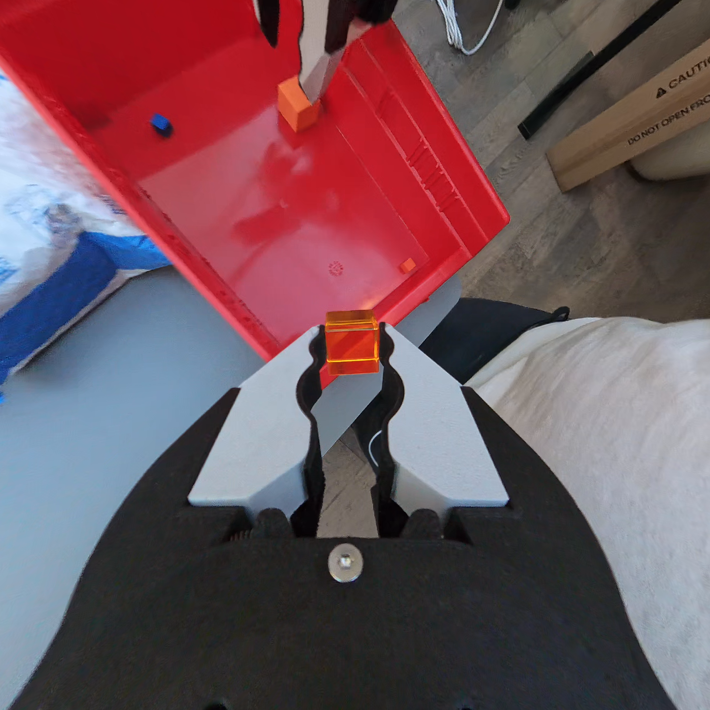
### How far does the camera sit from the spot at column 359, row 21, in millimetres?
Roughly 180 millimetres from the viewpoint.

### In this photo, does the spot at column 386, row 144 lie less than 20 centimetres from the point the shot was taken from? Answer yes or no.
no

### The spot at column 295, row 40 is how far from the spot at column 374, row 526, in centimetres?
About 141.2 centimetres apart.

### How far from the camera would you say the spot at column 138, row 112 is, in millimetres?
Close to 249 millimetres.

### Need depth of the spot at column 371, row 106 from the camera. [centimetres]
It's about 25.1 centimetres away.

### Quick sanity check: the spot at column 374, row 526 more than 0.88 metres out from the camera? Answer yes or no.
yes

